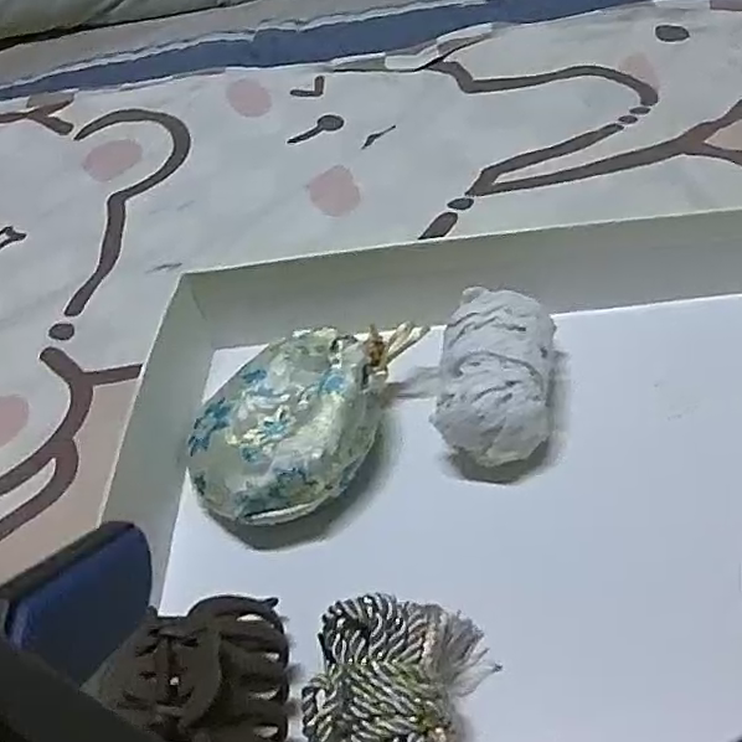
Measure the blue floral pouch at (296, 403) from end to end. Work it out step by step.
Actual size: about 9.2 cm
Opposite edges: (244, 526), (329, 328)
Size in pixels = sqrt((329 - 244)^2 + (526 - 328)^2) = 215 px
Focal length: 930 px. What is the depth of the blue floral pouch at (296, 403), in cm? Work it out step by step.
Depth = focal length * actual size / size in pixels = 930 * 9.2 / 215 = 39.8 cm
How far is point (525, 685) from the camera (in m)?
0.310
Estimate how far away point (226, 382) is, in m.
0.414
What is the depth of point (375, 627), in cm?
29.5
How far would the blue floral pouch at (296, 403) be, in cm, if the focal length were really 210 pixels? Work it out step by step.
Depth = focal length * actual size / size in pixels = 210 * 9.2 / 215 = 9.0 cm
